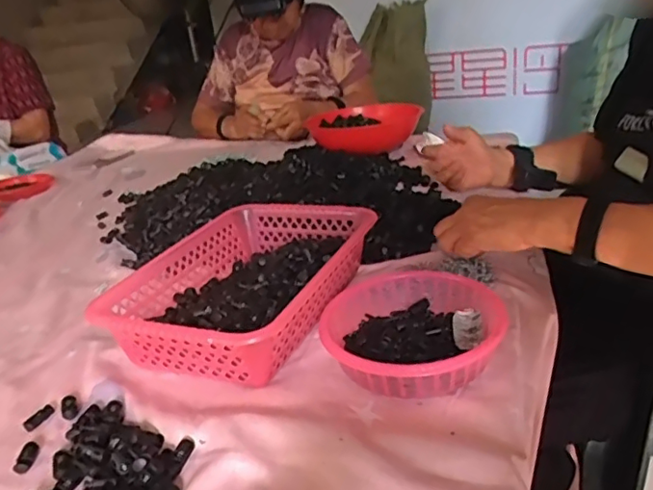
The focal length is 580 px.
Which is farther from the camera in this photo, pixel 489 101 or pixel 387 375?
pixel 489 101

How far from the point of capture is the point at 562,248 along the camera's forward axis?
0.605m

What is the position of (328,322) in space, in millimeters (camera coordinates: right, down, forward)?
(2, 75, 561)

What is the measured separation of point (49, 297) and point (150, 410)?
310 mm

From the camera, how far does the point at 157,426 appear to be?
1.631ft

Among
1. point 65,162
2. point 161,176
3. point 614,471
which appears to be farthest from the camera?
point 65,162

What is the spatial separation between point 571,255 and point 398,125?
0.623m

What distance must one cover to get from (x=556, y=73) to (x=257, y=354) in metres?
1.776

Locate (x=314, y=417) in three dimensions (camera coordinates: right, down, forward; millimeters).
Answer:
(-10, 143, 479)

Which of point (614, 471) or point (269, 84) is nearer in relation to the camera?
point (614, 471)

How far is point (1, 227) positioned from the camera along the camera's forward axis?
0.999m

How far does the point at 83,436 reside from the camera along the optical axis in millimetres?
482

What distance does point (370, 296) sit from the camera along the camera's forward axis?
634 mm

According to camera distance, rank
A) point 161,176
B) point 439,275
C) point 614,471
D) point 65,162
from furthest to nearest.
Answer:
point 65,162
point 161,176
point 614,471
point 439,275

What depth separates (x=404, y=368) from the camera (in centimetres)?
46.2

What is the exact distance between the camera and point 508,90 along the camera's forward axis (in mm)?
2057

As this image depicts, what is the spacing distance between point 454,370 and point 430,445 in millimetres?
62

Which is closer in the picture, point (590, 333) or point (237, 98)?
point (590, 333)

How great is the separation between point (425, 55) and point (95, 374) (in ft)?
5.725

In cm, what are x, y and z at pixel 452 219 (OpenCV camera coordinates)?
(14.9, -3.0, 68.0)

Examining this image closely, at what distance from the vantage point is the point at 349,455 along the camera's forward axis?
43.5cm

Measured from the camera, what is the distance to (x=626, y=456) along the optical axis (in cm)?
66.1

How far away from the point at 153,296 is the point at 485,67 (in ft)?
5.646
